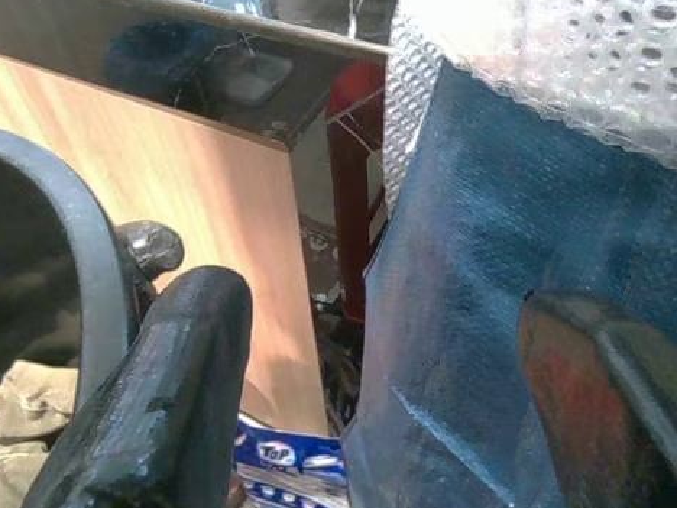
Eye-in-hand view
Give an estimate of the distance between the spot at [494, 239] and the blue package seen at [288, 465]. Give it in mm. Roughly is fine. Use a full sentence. In the real scene, the spot at [494, 239] and the blue package seen at [288, 465] are separated by 604mm, point to point.
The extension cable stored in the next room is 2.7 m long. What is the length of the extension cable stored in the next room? The extension cable is 2.7 m long.
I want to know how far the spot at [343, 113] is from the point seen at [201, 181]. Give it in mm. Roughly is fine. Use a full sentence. The Euclidean distance from the spot at [343, 113] to the point seen at [201, 181] measures 200mm.
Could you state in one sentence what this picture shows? The picture shows a cluttered area with a wooden board, blue fabric, bubble-textured plastic and a blue package, viewed from above between dark gripper fingers.
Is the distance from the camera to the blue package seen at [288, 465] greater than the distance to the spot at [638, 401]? Yes.
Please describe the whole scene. Two dark gripper fingers reach into a cluttered, sunlit scene. A light wooden board lies towards the left, while worn blue fabric covers much of the right beneath translucent, bubble-textured plastic. A blue package with white lettering is at the bottom, and a dark, reflective surface and a red object appear behind.
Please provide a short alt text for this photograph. Dark gripper fingers extend over blue fabric, a light wooden board and a blue printed package.
